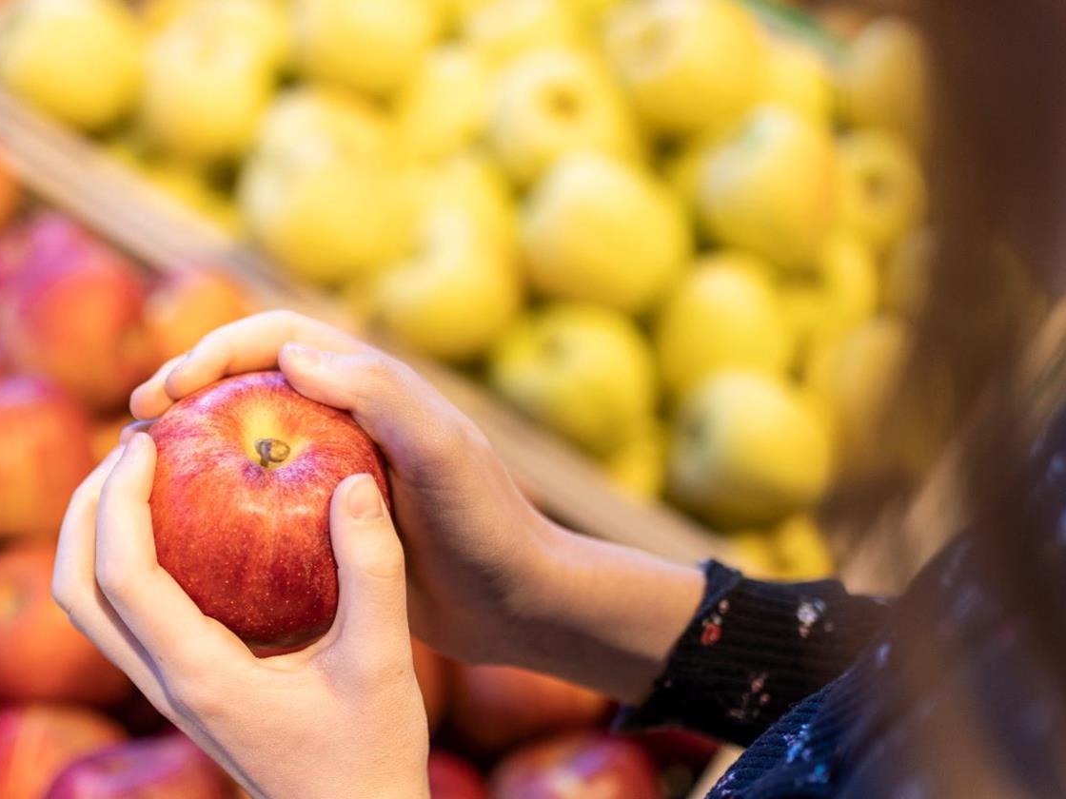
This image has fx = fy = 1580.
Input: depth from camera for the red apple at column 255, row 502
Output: 0.406 metres.
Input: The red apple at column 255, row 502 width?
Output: 0.071 metres.
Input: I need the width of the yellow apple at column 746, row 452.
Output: 0.076 metres.
